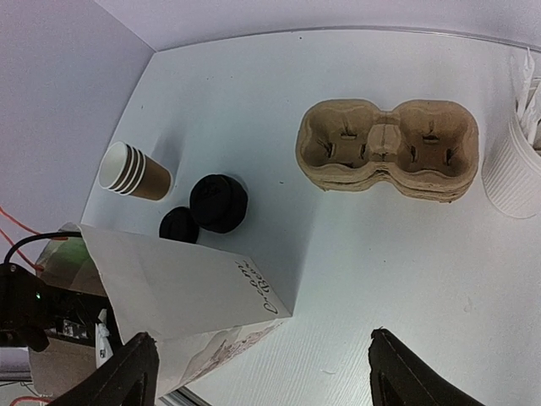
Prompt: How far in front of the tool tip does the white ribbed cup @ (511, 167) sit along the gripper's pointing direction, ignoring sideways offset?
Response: 14.0 cm

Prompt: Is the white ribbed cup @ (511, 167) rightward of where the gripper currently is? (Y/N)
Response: Y

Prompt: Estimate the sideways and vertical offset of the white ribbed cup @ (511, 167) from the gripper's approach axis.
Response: 24.2 cm right / 2.7 cm up

